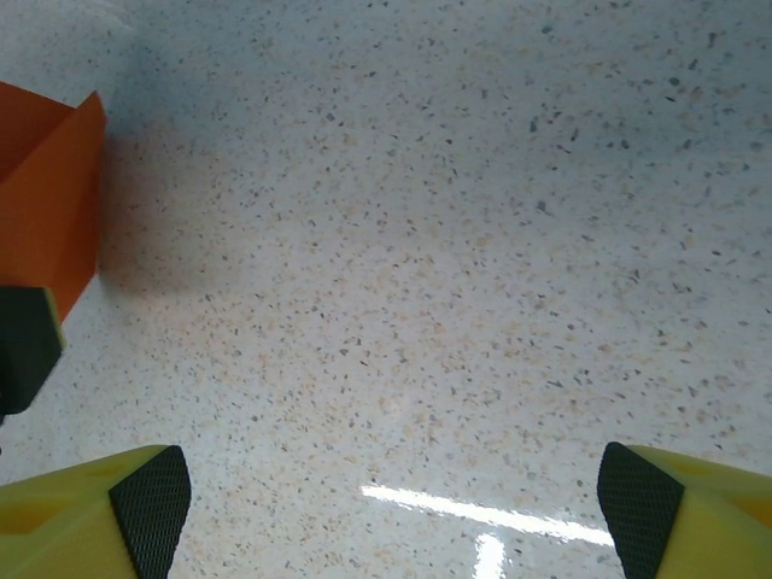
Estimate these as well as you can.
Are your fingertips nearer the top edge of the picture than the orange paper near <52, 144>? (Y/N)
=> N
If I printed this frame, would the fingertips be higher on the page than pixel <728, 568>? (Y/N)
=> Y
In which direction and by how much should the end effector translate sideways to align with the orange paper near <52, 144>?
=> left: 190 millimeters
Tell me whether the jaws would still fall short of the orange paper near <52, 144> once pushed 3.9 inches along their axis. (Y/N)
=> Y
